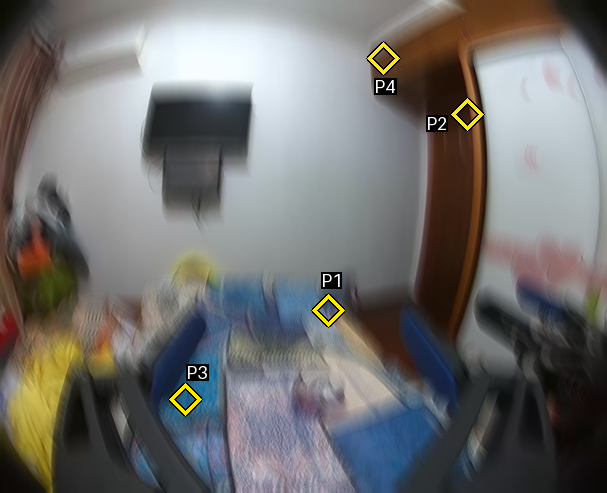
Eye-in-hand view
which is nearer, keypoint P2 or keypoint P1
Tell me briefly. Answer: Keypoint P1, it seems.
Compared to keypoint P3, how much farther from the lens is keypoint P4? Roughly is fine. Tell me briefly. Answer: Estimated 116 centimeters.
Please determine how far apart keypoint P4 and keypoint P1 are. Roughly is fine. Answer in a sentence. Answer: They're about 209 centimeters apart.
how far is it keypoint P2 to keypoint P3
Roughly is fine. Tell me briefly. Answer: 248 centimeters or so.
